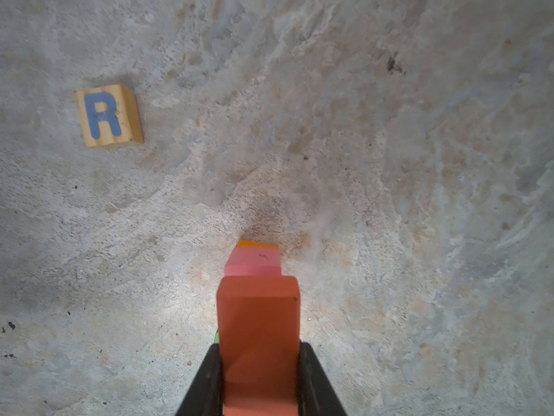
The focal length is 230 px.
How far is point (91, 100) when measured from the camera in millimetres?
134

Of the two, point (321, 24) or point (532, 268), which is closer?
point (321, 24)

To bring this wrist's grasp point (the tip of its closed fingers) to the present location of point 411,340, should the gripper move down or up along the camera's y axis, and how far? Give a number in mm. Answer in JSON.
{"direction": "down", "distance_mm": 35}

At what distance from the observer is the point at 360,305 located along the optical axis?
169 millimetres

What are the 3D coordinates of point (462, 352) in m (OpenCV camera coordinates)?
(0.137, 0.100, 0.175)

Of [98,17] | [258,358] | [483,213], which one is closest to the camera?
[258,358]

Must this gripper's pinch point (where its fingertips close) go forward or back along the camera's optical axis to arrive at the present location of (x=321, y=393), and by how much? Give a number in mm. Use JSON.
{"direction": "back", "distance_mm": 27}

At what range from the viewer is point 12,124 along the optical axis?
0.482 ft

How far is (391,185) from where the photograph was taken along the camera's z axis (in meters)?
0.159

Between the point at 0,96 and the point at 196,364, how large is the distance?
8.61 inches

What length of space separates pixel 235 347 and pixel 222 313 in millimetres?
13

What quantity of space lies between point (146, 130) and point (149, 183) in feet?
0.105

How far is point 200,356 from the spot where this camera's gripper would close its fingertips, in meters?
0.108

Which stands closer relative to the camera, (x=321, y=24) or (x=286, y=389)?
(x=286, y=389)

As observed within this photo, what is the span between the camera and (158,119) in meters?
0.150

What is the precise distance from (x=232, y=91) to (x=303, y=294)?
0.136 metres

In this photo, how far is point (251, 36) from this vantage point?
0.146 metres

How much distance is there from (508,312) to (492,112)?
128 millimetres

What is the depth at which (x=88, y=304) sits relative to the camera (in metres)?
0.162

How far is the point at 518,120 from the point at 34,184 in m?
0.317

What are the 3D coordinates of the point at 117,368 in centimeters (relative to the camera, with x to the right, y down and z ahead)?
(-12.7, 12.0, 16.9)

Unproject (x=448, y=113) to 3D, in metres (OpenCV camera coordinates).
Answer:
(0.104, -0.053, 0.155)

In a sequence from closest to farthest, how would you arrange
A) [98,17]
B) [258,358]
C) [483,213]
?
[258,358] → [98,17] → [483,213]

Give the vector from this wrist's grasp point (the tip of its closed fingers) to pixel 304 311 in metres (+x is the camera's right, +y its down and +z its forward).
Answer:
(0.027, 0.015, 0.078)

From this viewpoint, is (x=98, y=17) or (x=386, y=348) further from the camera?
(x=386, y=348)

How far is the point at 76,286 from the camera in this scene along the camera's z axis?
0.527ft

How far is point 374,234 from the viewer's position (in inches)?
6.41
